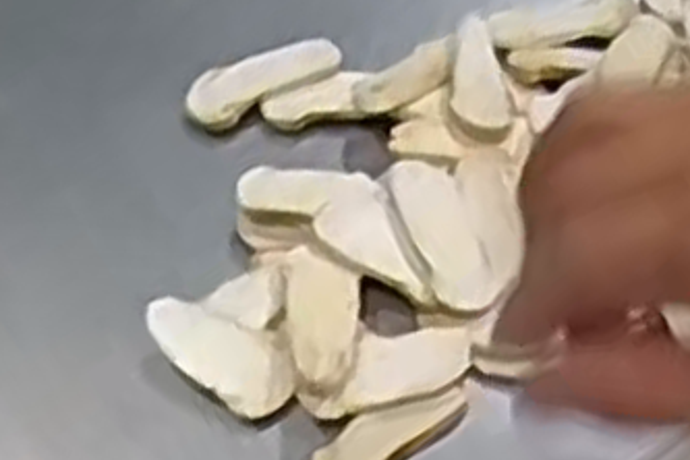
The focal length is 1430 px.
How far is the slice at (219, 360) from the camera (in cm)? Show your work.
Opposite edges: (152, 302), (288, 404)
Physical size ~ 4.7 cm
Size in pixels = sqrt((288 - 152)**2 + (404 - 302)**2) = 170 px
Depth = focal length * physical size / size in pixels = 1430 * 4.7 / 170 = 39.5 cm
